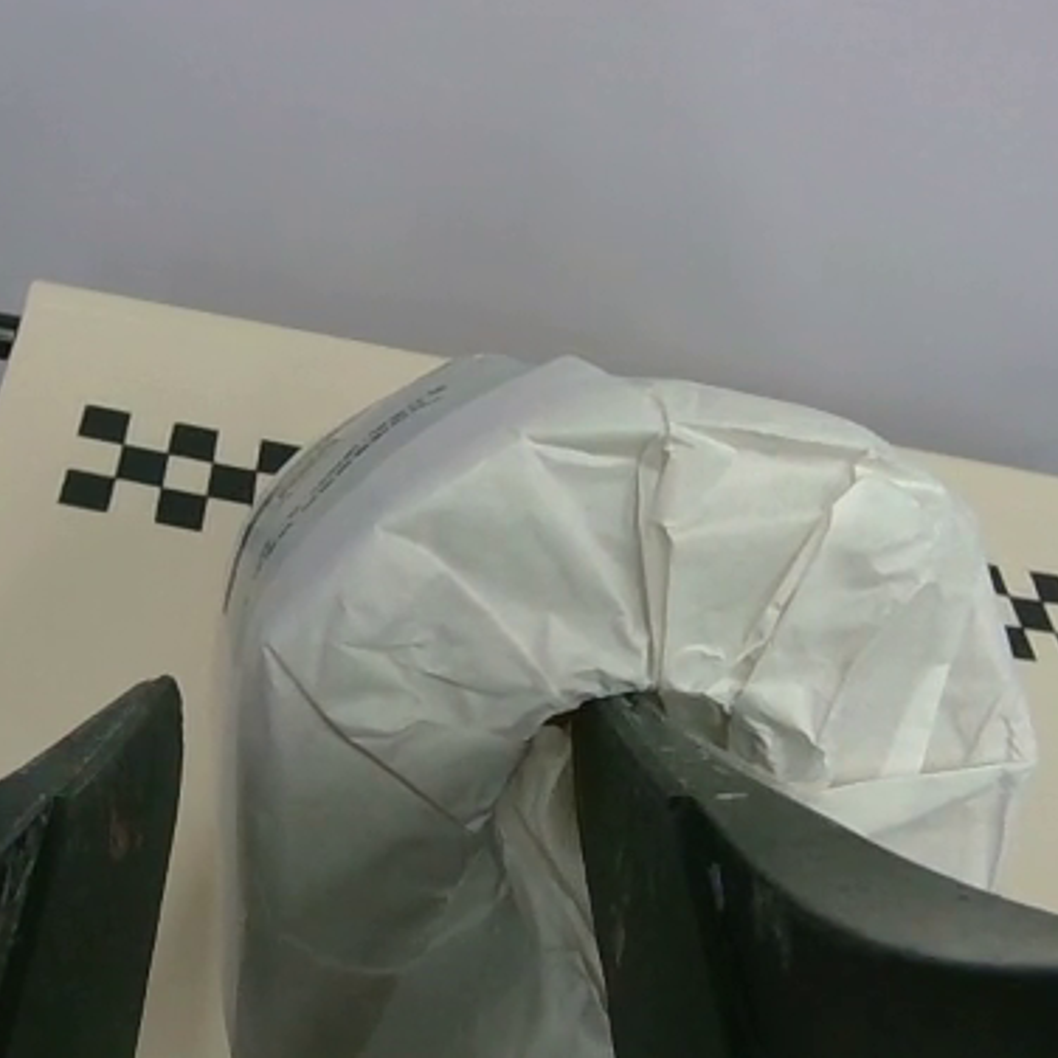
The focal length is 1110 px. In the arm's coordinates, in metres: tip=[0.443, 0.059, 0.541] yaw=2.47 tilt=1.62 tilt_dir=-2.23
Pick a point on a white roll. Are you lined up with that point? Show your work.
White roll: pixel (513, 544)
Where the gripper would land if lowered vertically: (375, 699)
Offset right in the image ≈ 0.008 m
Offset up in the image ≈ -0.002 m
Image right, in the arm's axes = (cos(yaw), sin(yaw)) = (cos(2.47), sin(2.47)) = (-0.783, 0.622)
Image up, in the arm's axes = (-sin(yaw), cos(yaw)) = (-0.622, -0.783)
Move = offset right × image right + offset up × image up = 0.008 × (-0.783, 0.622) + (-0.002) × (-0.622, -0.783) = (-0.005, 0.007) m
Goal = tip + move = (0.443, 0.059) + (-0.005, 0.007) = (0.438, 0.066) m
Distance to move = √((-0.005)² + 0.007²) = 0.009 m
Lined up (within 0.02 m)? 0.009 < 0.02, so yes
